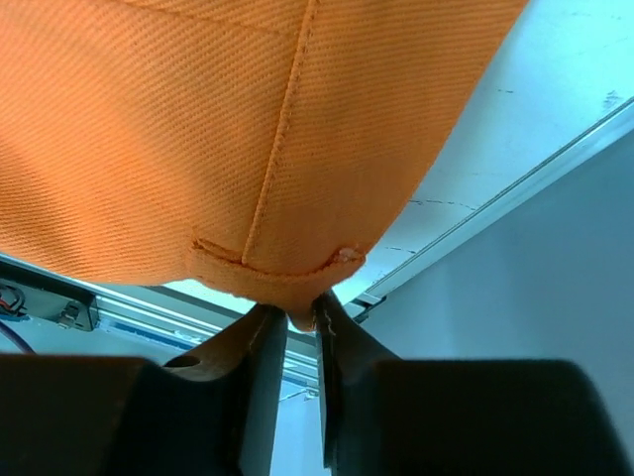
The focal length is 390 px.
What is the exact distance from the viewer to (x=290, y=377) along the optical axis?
0.34m

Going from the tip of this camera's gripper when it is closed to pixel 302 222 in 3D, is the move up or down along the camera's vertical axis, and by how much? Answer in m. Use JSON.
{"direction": "up", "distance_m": 0.022}

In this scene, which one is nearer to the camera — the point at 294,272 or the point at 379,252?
the point at 294,272

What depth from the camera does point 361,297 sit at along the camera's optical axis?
221 millimetres

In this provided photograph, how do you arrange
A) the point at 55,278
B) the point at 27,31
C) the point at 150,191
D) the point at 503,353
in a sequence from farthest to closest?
the point at 55,278
the point at 503,353
the point at 150,191
the point at 27,31

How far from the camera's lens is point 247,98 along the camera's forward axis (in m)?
0.09

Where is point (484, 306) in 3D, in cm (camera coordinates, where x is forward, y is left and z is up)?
(16.1, -7.0, -2.6)

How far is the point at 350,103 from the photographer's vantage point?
8.6cm

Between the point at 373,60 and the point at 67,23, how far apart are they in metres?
0.07

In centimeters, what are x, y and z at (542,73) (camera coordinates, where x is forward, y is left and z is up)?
(8.8, -5.1, 3.9)

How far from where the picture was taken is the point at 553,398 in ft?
0.10

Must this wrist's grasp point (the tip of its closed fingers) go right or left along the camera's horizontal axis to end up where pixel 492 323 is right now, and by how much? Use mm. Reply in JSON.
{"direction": "right", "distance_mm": 77}

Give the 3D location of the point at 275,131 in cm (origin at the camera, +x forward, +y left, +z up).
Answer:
(8.8, 0.9, 2.6)

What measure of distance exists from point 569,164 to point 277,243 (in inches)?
3.57

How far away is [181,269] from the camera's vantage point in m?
0.12

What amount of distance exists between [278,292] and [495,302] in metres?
0.09

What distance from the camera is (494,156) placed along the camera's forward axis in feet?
0.36

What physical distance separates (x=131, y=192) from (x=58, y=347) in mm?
327

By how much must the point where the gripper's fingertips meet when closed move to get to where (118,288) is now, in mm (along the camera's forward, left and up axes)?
(99, 122, -12)

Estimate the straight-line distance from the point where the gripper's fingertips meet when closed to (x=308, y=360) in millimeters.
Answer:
162

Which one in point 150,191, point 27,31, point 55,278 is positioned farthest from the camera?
point 55,278

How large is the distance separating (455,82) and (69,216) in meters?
0.12

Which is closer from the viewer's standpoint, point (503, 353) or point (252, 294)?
point (252, 294)

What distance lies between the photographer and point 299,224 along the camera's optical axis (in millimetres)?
106

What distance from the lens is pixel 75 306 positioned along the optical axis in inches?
11.17

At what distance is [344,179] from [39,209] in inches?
3.68
